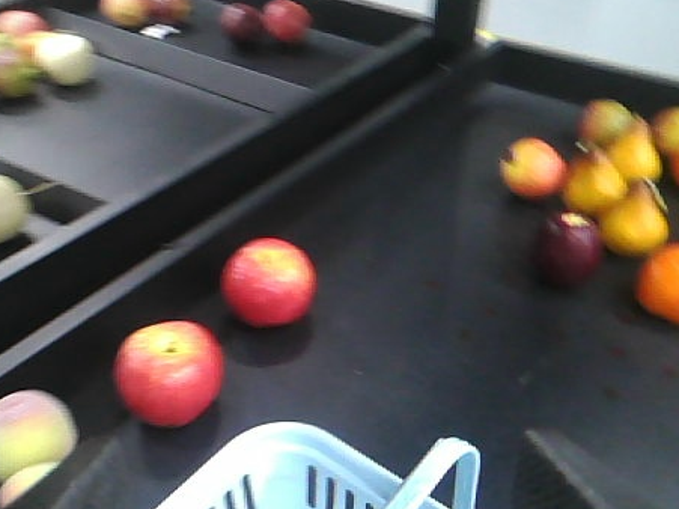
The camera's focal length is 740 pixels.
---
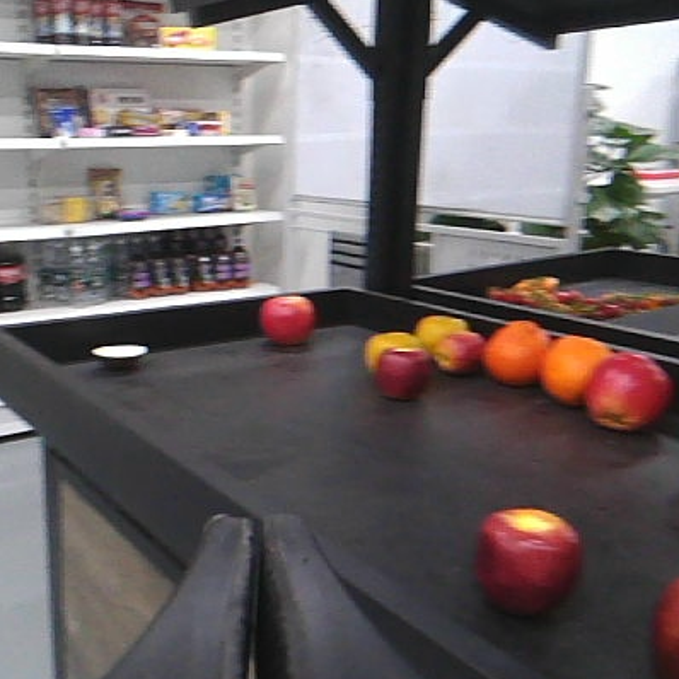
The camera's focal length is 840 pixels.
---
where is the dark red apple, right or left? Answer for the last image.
right

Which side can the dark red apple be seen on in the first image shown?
right

